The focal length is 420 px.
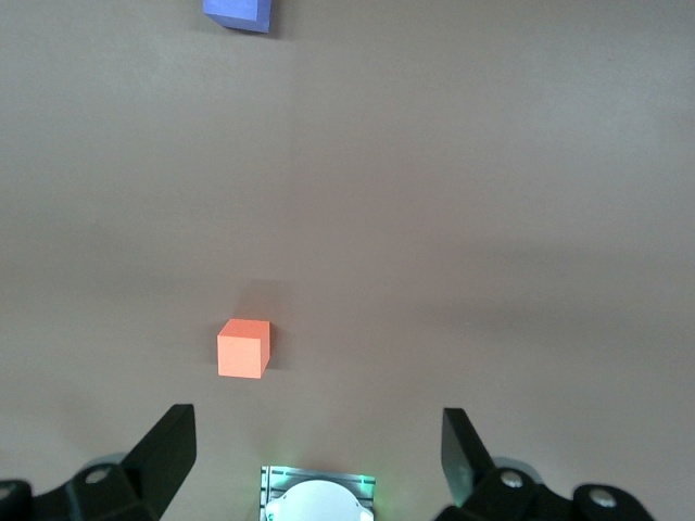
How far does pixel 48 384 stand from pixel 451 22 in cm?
80.3

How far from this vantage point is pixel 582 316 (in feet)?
2.005

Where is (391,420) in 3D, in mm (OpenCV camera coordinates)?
(66, 256, 676)

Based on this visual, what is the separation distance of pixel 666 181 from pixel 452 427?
590mm

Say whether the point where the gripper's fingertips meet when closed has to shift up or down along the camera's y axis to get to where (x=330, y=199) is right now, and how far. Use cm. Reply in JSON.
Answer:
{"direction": "up", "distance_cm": 14.5}

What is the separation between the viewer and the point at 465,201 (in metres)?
0.567

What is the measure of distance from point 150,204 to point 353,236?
11.27 inches

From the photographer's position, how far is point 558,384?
0.646 metres

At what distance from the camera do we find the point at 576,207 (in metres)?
0.565

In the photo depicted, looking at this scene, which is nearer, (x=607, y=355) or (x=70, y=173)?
(x=70, y=173)

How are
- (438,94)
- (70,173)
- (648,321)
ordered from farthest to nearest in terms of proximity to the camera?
(648,321)
(70,173)
(438,94)

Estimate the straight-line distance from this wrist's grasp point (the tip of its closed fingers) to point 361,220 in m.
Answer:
0.433

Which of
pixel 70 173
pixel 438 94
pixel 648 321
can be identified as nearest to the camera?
pixel 438 94

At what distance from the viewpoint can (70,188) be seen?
22.77 inches

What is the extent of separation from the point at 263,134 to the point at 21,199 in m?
0.360

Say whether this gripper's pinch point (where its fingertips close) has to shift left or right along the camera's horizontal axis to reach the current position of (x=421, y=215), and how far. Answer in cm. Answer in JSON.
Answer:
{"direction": "right", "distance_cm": 10.9}

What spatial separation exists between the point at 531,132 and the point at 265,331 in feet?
1.479

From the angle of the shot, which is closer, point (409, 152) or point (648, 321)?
point (409, 152)

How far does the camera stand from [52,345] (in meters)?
0.654

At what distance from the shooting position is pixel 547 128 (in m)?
0.536

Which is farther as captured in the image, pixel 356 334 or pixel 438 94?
pixel 356 334

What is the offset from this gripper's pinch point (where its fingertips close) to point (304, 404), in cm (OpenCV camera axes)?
(-6.2, 16.8, 50.8)

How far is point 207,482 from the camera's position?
72.7cm

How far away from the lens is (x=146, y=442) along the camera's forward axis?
122 mm

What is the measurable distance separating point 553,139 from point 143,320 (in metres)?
0.635

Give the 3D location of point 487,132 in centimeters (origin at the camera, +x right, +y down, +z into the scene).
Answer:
(17.6, -16.7, 54.0)

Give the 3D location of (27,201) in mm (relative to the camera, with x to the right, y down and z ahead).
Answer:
(-454, -86, 586)
